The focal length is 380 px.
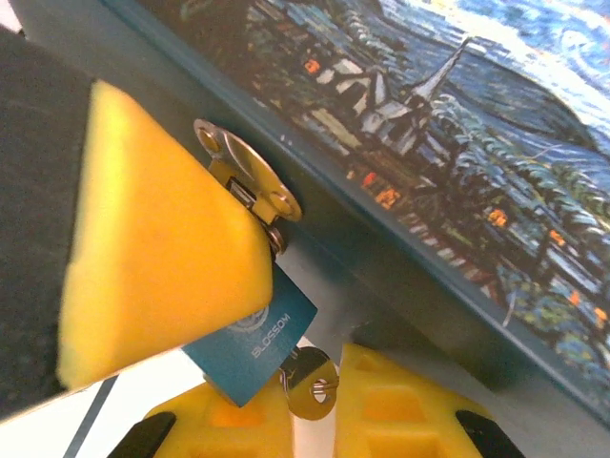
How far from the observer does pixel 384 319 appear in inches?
3.00

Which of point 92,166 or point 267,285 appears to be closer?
point 92,166

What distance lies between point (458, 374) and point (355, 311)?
0.078 feet

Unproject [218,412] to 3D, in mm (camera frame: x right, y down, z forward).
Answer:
(-15, 31, 65)

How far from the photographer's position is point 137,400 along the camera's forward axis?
0.402 feet

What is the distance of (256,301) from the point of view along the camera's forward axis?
0.064 meters

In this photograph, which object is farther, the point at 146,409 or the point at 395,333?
the point at 146,409

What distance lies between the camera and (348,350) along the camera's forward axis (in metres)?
0.088

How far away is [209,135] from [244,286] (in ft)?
0.089

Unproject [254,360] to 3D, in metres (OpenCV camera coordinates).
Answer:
(-0.009, 0.023, 0.068)

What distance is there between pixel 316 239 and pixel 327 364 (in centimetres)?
2.9

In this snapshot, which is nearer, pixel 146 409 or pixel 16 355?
pixel 16 355

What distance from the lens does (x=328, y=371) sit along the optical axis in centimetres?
7.9

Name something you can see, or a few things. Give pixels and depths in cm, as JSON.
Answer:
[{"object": "key", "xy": [319, 391], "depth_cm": 7.3}, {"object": "padlock", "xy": [253, 344], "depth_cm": 6.9}]

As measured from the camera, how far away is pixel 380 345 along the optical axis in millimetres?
86

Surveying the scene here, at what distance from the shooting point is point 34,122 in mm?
38

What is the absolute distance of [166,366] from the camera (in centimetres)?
12.7

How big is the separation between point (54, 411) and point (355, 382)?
0.104m
